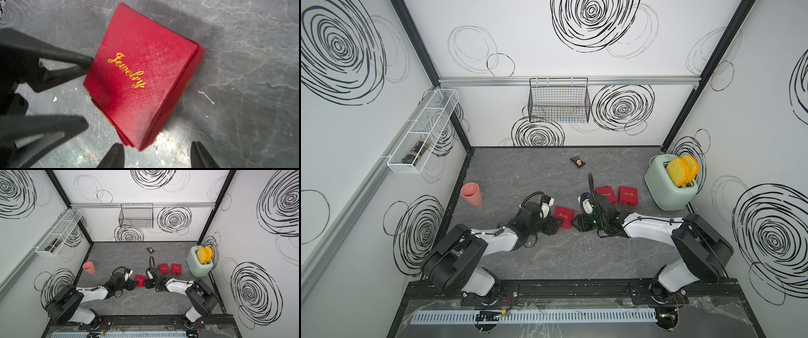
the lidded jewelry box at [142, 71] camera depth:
0.113 metres
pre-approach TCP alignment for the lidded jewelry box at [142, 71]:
0.012 metres left, 0.034 metres up
